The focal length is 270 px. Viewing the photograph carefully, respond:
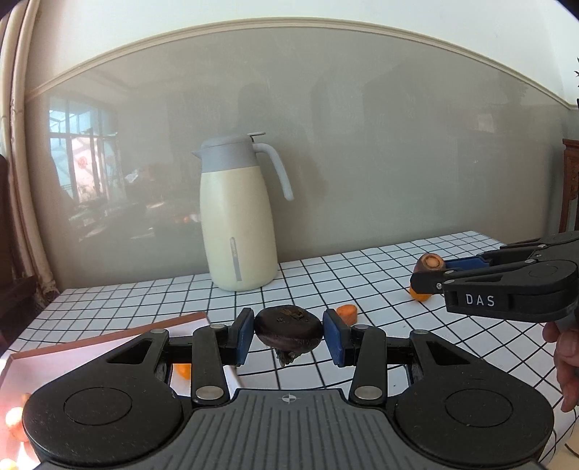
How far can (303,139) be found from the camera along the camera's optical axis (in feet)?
1.798

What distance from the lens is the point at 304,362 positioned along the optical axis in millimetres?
297

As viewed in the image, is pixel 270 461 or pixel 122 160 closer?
pixel 270 461

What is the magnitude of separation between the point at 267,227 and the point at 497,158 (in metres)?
0.754

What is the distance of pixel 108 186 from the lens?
50.6cm

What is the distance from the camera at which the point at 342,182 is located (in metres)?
0.588

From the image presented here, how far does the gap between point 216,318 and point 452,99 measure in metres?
0.782

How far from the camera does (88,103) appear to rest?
0.432 meters

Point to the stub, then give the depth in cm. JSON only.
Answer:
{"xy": [430, 261], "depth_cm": 21.2}

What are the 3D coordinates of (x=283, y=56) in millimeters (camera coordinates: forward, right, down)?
(483, -15, -421)

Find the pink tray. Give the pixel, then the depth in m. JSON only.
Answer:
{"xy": [108, 338], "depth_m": 0.281}

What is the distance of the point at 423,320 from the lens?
1.120 feet

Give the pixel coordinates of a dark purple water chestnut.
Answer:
[288, 328]

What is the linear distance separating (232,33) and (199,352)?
2.088 feet

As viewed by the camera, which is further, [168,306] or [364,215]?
[364,215]

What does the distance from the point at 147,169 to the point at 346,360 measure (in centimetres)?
57.4

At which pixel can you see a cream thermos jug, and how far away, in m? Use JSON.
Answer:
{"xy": [237, 220], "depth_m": 0.439}

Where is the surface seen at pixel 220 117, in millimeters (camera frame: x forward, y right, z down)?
(507, -146, -278)

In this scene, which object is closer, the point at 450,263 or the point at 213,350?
the point at 213,350

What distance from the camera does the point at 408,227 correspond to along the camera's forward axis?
647 mm

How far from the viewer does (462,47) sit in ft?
1.686

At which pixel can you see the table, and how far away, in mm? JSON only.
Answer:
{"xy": [386, 301], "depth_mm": 402}
